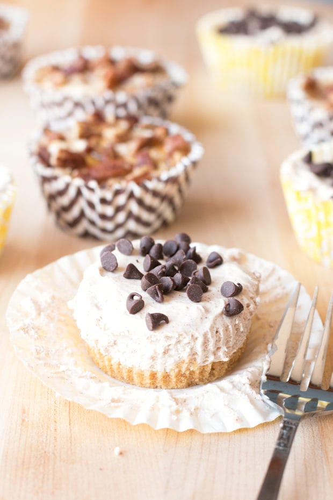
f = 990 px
Which is nearer to us in this shot, the creamy cheesecake filling near (180, 311) or the black and white chevron cupcake liner near (117, 197)?
The creamy cheesecake filling
How wide is the creamy cheesecake filling near (180, 311), so I know how far to open the claw?
6.4 cm
Does the black and white chevron cupcake liner near (117, 197) fit in 3.2 cm of space side to side?
No
What is the Euclidean distance between the unwrapped paper liner near (127, 400) and the black and white chevron cupcake liner near (117, 197)?
11.8 cm
